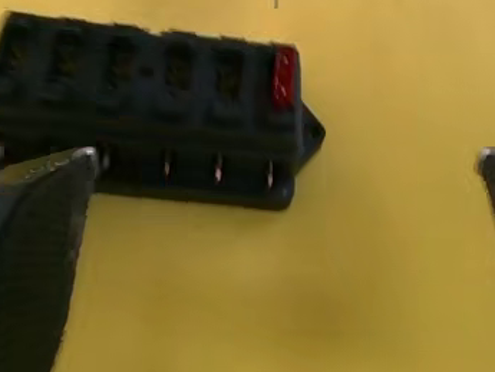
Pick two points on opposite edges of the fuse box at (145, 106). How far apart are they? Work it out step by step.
Actual span ~ 4.6 cm
Edges: (135, 194), (154, 33)
Span in pixels = sqrt((154 - 135)**2 + (194 - 33)**2) = 162 px
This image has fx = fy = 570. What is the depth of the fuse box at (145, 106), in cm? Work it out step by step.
Depth = focal length * actual span / span in pixels = 570 * 4.6 / 162 = 16.2 cm
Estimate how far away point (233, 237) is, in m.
0.160
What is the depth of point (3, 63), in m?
0.153
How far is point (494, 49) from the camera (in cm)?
21.4
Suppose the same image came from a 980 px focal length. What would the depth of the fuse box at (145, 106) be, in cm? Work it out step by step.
Depth = focal length * actual span / span in pixels = 980 * 4.6 / 162 = 27.8 cm
